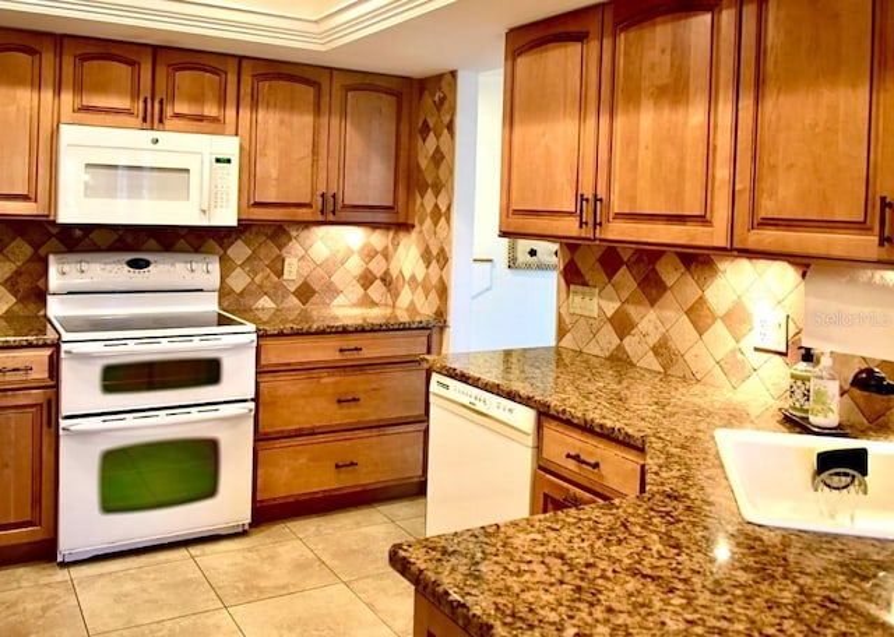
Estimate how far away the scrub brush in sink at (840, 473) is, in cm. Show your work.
Edge pixels: (813, 471), (868, 471)
Actual size ≈ 11.5 cm
Apparent size = 868 - 813 = 55 px
Focal length ≈ 840 px
Depth = focal length · actual size / apparent size = 840 · 11.5 / 55 = 175.6 cm
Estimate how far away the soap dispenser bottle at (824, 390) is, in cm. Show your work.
Edge pixels: (825, 350), (823, 429)
Actual size ≈ 19.2 cm
Apparent size = √((825 - 823)² + (429 - 350)²) = 79 px
Depth = focal length · actual size / apparent size = 840 · 19.2 / 79 = 204.2 cm
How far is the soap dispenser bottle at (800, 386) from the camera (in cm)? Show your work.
Edge pixels: (805, 346), (795, 415)
Actual size ≈ 18.0 cm
Apparent size = √((805 - 795)² + (415 - 346)²) = 70 px
Depth = focal length · actual size / apparent size = 840 · 18.0 / 70 = 216.0 cm
